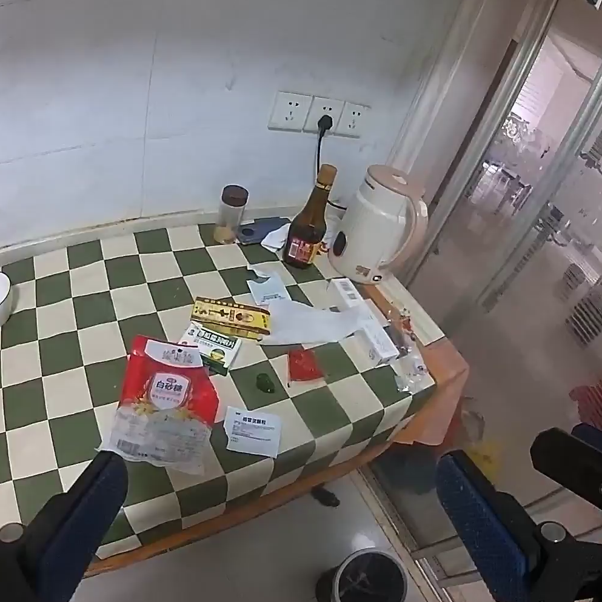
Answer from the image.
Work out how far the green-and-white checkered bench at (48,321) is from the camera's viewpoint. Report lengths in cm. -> 55.2 centimeters
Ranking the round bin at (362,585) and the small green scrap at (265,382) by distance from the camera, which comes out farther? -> The round bin
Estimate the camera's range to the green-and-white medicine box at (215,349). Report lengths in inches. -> 23.4 inches
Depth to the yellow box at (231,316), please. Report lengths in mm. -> 656 millimeters
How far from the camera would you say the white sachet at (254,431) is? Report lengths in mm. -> 537 millimeters
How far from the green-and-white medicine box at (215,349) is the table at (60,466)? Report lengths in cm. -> 30.3 centimeters
